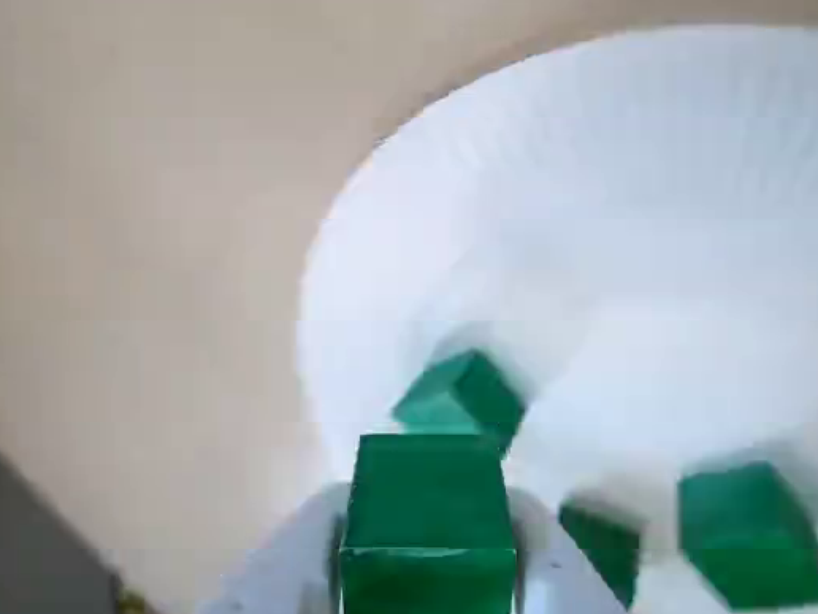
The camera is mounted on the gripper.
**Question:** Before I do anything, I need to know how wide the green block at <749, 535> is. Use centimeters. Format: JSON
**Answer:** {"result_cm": 2.8}

